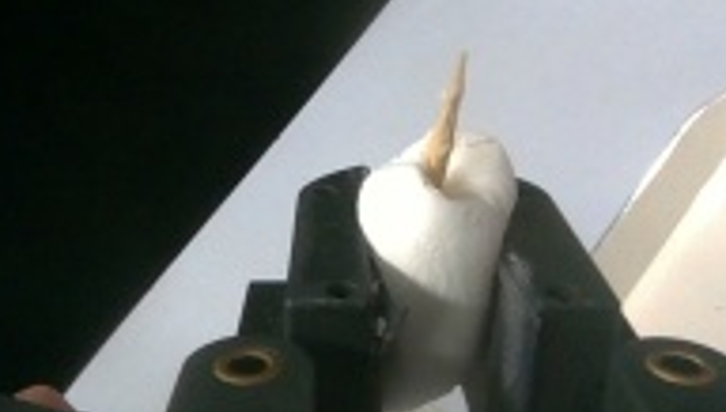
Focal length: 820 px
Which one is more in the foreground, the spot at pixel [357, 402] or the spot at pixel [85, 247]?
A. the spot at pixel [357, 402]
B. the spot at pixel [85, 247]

A

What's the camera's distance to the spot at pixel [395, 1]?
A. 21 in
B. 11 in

A

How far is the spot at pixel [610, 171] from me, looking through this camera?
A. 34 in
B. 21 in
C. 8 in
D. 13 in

D

